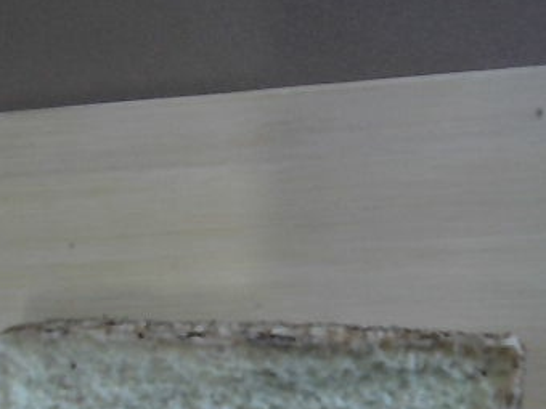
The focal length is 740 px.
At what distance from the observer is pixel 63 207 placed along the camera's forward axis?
18.2cm

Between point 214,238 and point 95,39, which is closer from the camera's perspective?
point 214,238

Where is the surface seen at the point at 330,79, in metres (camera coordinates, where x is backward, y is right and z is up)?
(-0.180, 0.014, 0.030)

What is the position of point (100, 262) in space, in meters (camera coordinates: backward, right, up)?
(-0.178, -0.040, -0.014)

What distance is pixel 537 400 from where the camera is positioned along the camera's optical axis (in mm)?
150

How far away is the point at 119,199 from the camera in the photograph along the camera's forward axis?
179mm

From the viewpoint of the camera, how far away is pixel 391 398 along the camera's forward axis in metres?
0.146

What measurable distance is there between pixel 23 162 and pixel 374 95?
0.279 ft

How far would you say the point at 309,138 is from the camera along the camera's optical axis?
0.169m

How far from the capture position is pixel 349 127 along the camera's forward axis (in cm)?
16.7

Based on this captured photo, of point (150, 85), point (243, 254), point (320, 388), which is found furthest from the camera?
point (150, 85)

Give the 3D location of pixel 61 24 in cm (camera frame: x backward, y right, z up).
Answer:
(-20.0, -5.3, 4.5)

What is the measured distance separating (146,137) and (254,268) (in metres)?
0.040

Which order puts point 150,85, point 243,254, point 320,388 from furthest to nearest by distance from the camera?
point 150,85, point 243,254, point 320,388

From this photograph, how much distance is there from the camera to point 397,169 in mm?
163

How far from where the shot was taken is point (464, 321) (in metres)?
0.155

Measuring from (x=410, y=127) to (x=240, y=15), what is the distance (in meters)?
0.053

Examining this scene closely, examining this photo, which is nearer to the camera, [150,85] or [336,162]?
[336,162]

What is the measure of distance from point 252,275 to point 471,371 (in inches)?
2.11

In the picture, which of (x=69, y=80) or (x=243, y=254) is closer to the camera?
(x=243, y=254)

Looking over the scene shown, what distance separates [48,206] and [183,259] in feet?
0.117

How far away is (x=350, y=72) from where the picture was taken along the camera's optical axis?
0.587 feet

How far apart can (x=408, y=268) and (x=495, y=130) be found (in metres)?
0.035
